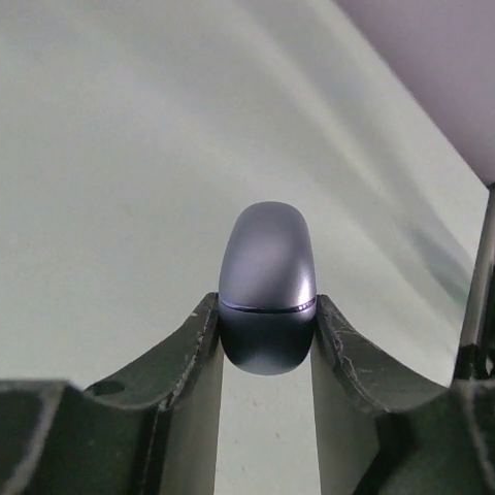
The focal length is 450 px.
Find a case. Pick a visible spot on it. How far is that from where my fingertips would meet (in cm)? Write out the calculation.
Where the fingertips would meet: pixel (271, 305), depth ≈ 14.9 cm
Case: pixel (267, 258), depth ≈ 11.7 cm
Forward = object depth − fingertip depth = 11.7 − 14.9 = -3.2 cm
Right of the fingertips ≈ -0.1 cm
Down from the fingertips ≈ -1.6 cm
Distance = √(forward² + right² + down²) = √((-3.2)² + (-0.1)² + (-1.6)²) = 3.6 cm
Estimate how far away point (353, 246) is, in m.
0.450
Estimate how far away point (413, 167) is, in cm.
59.6
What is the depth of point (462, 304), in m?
0.541
